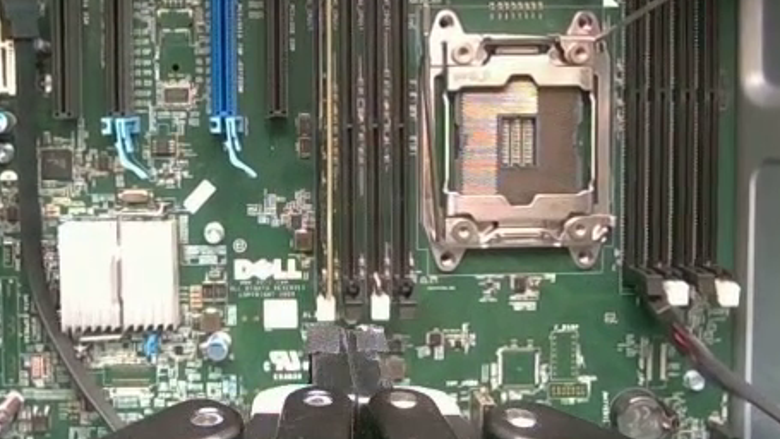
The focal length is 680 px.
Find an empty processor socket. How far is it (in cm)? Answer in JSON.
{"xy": [515, 141], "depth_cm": 27.0}
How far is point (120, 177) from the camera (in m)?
0.269
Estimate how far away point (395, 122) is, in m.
0.269
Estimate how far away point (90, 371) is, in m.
0.269
